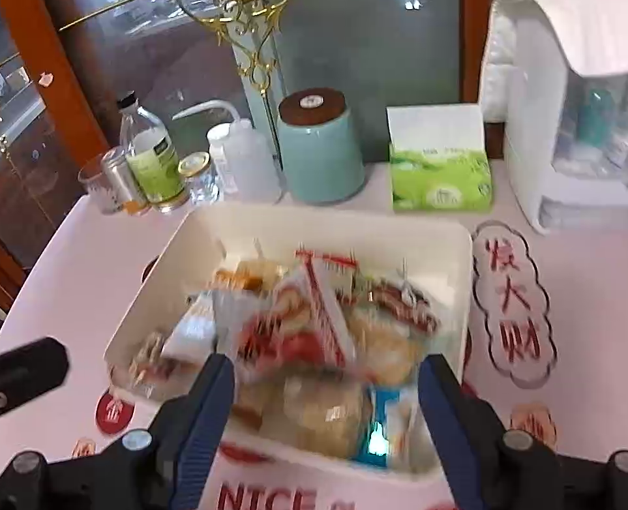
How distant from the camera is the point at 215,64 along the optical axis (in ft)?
1.710

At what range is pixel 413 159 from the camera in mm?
475

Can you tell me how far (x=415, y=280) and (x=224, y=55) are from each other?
40.3 cm

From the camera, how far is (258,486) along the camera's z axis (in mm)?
315

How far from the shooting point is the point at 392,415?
287 mm

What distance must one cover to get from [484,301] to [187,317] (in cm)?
30.8

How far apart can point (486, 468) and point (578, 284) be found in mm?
416

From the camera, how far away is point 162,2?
1.458 feet

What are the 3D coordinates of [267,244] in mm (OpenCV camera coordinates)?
(-55, -12, 473)

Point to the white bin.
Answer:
(455,266)

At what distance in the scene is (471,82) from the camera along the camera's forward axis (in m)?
0.495

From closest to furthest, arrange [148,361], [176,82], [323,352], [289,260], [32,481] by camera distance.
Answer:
1. [32,481]
2. [323,352]
3. [148,361]
4. [289,260]
5. [176,82]

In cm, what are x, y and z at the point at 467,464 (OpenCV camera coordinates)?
(3.4, 4.7, 7.7)

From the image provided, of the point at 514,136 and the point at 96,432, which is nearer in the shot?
the point at 96,432

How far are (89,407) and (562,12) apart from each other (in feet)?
2.088

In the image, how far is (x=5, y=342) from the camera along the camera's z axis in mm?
479

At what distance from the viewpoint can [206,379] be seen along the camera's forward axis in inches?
4.16

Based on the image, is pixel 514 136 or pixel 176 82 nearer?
pixel 514 136
